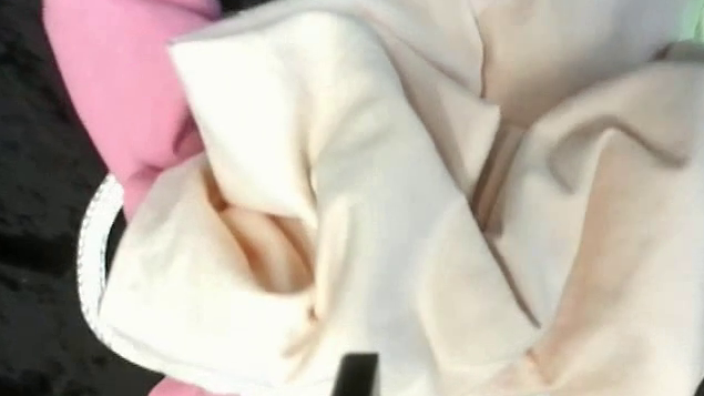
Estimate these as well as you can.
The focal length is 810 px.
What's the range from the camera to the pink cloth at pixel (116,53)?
Around 332 mm

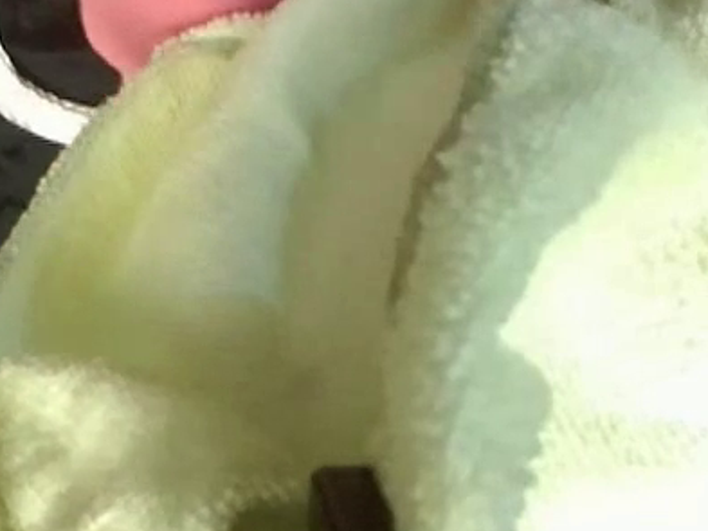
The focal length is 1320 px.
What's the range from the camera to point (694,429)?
Around 168 mm

